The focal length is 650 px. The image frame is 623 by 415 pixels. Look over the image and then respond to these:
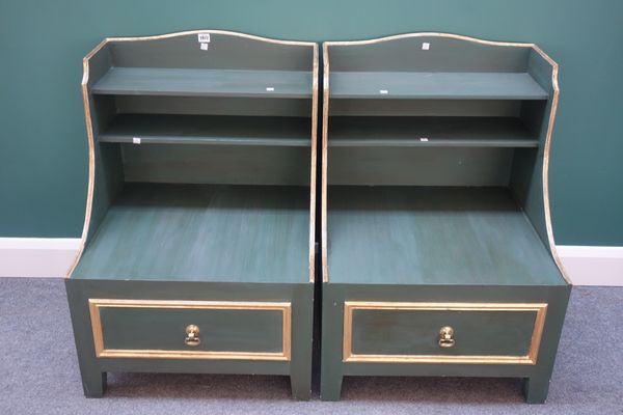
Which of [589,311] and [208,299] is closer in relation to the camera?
[208,299]

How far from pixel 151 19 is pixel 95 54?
0.20 meters

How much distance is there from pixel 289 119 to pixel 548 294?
0.80m

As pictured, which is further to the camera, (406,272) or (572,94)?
(572,94)

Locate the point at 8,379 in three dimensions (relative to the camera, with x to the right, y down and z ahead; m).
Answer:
(-0.80, 0.45, 1.71)

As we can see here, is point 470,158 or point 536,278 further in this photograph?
point 470,158

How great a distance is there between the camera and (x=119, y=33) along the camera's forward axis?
1734 millimetres

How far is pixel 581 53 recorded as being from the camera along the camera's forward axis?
1.77 metres

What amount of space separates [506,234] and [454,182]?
0.26 m

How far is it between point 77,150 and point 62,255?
38cm

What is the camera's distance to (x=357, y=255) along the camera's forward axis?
1584mm

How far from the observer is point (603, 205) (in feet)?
6.57

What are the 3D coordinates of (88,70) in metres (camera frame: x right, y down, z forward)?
(-0.54, -0.33, 1.56)

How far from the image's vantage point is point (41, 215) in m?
2.03

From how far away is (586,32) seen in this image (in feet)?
5.72

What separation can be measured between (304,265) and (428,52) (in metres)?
0.66

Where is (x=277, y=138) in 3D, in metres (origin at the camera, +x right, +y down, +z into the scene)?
(-0.09, -0.17, 1.63)

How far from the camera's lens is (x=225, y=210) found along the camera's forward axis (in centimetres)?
175

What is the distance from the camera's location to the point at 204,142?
63.4 inches

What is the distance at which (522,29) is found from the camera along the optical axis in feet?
5.67

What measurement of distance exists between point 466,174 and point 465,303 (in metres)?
0.47
